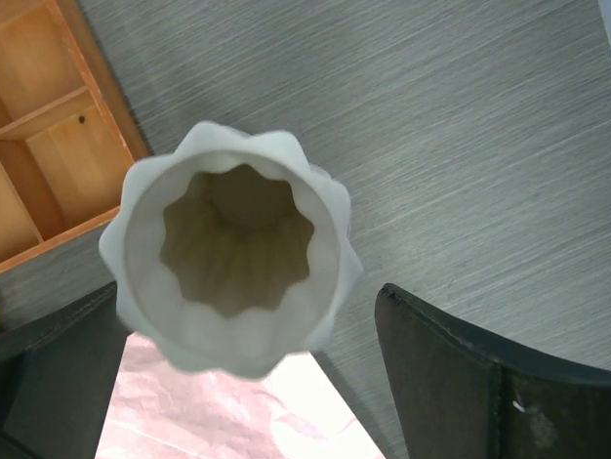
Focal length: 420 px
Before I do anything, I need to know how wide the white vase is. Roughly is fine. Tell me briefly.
Something like 7 centimetres.
